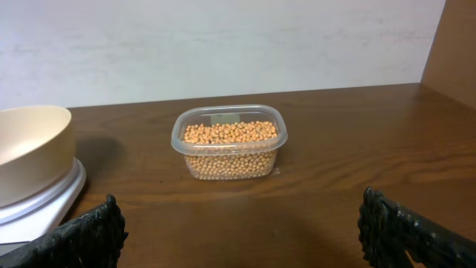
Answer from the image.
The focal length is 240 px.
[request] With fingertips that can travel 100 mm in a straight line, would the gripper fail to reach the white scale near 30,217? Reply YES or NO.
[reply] YES
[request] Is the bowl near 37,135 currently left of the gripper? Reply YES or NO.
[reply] YES
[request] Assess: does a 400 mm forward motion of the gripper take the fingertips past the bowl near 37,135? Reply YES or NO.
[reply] YES
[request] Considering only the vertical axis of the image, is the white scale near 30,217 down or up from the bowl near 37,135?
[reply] down
